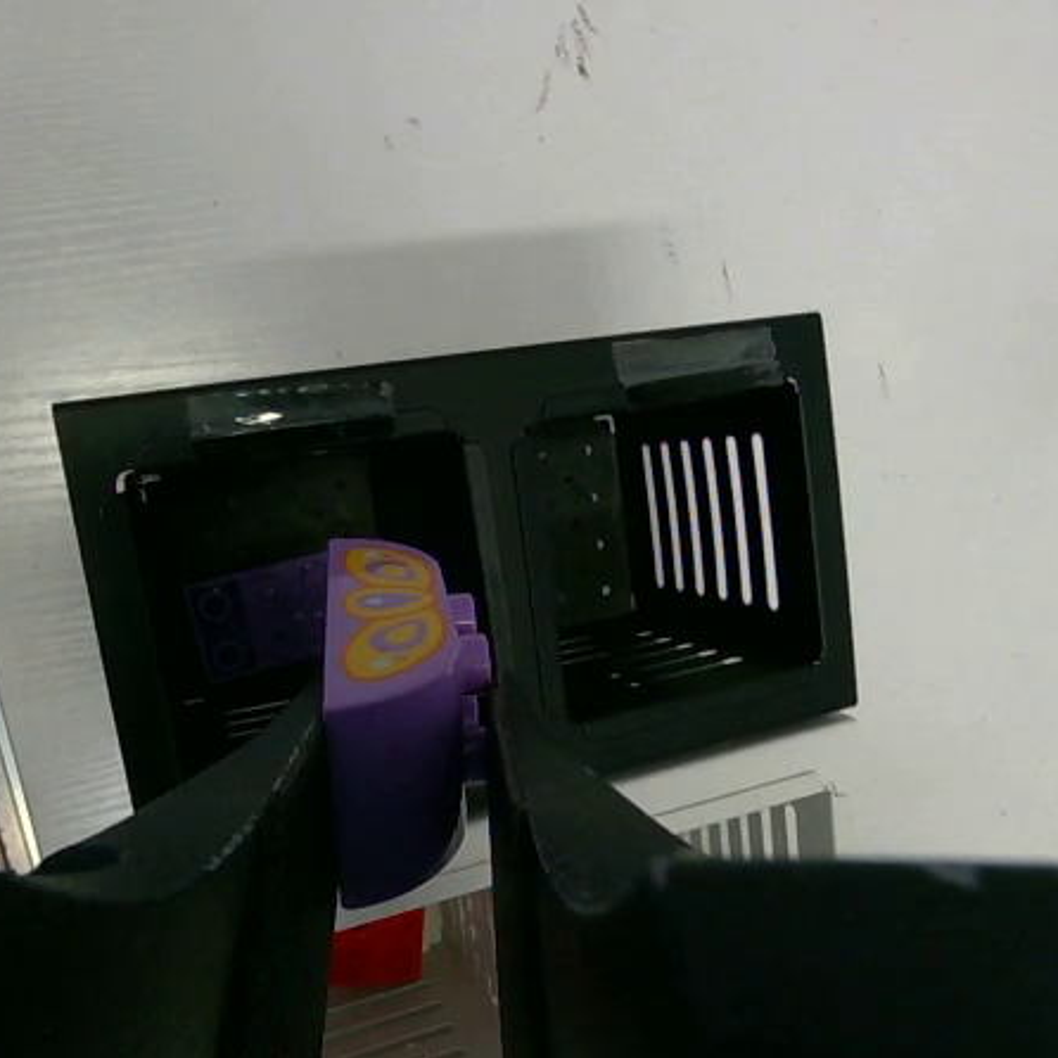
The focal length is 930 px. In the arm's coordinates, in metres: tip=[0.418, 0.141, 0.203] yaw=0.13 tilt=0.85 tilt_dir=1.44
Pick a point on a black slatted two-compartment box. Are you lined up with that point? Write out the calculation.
Black slatted two-compartment box: pixel (496, 380)
Where the gripper would land if lowered vertically: (420, 685)
Offset right in the image ~ 0.034 m
Offset up in the image ~ 0.058 m
Image right, in the arm's axes = (cos(yaw), sin(yaw)) = (cos(0.13), sin(0.13)) = (0.992, 0.130)
Image up, in the arm's axes = (-sin(yaw), cos(yaw)) = (-0.130, 0.992)
Move = offset right * image right + offset up * image up = 0.034 * (0.992, 0.130) + 0.058 * (-0.130, 0.992) = (0.026, 0.062) m
New position = tip + move = (0.418, 0.141) + (0.026, 0.062) = (0.444, 0.203) m
Length of the move = sqrt(0.026**2 + 0.062**2) = 0.067 m
Lined up (within 0.02 m)? 0.067 >= 0.02, so no
